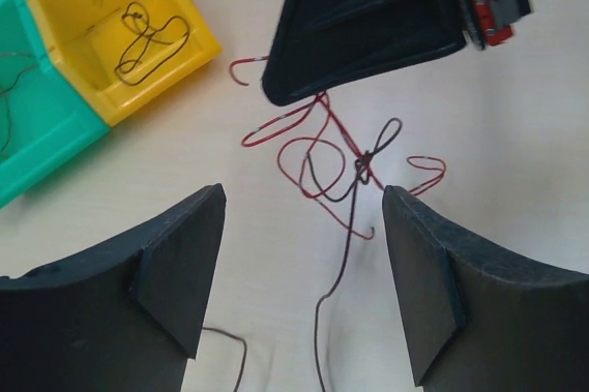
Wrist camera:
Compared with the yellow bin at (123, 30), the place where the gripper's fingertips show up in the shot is lower.
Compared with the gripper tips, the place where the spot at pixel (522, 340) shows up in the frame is lower.
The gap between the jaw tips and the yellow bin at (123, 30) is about 37.9 centimetres.
